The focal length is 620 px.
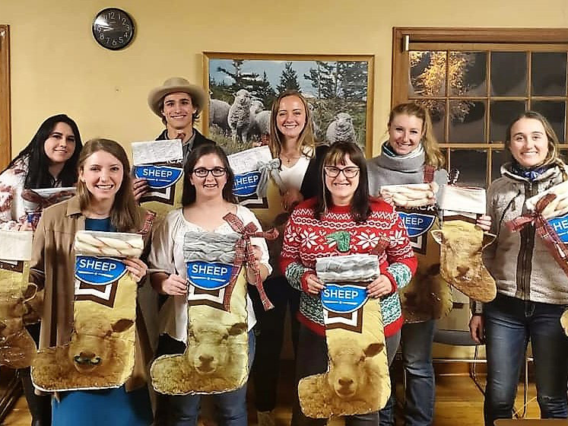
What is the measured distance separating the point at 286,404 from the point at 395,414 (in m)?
0.49

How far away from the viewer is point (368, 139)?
10.5ft

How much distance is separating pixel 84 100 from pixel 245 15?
2.99 ft

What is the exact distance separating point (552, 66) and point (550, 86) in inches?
4.0

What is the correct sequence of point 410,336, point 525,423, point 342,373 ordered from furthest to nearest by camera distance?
point 410,336, point 342,373, point 525,423

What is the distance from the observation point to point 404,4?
313 cm

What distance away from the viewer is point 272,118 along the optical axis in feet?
7.70

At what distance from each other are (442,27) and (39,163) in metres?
2.04

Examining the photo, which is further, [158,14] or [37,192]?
[158,14]

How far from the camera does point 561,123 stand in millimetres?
3275

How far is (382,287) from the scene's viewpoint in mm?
1893

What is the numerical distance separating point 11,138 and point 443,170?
6.98 feet

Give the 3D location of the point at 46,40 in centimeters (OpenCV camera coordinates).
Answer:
(-117, -85, 309)

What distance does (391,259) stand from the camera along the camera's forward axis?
2.02 meters

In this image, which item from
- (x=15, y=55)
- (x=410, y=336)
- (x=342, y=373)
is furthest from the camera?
(x=15, y=55)

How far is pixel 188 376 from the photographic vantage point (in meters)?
1.90

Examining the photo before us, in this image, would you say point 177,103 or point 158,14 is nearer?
point 177,103

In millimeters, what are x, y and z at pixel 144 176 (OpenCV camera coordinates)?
(-486, -126, 2191)

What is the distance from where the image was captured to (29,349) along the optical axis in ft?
6.36

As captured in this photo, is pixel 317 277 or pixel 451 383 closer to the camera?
pixel 317 277

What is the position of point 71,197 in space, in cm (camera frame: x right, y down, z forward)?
(-71, -5, 210)

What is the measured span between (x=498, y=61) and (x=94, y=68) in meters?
2.06

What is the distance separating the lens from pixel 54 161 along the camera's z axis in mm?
2275
